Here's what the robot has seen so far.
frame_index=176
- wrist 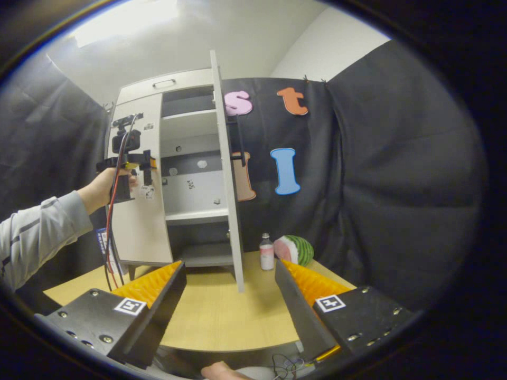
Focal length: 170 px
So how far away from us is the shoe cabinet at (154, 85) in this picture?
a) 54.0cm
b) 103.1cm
a
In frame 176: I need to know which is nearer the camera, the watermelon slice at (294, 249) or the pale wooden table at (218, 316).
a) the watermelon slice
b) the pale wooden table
b
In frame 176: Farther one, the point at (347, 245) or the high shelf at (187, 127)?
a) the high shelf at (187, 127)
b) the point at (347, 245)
b
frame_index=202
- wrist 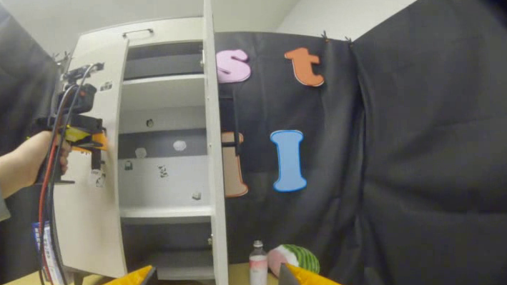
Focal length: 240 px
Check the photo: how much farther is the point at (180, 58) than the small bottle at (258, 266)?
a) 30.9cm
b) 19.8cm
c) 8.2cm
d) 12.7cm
d
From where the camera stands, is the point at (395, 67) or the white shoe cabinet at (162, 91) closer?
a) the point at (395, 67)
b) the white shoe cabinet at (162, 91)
b
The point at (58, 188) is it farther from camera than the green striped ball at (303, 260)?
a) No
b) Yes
a
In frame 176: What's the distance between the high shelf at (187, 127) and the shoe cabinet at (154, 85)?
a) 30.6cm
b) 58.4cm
a
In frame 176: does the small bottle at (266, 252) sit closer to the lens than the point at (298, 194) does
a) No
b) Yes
b
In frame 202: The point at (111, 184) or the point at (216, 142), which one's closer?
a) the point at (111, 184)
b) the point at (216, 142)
b
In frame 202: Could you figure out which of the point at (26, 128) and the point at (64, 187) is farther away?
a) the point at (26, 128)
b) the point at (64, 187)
a
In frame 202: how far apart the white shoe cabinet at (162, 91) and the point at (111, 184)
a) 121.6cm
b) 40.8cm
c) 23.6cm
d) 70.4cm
b
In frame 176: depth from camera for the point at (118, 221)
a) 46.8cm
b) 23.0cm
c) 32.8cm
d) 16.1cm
a
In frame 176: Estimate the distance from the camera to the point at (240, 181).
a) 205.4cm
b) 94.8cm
b
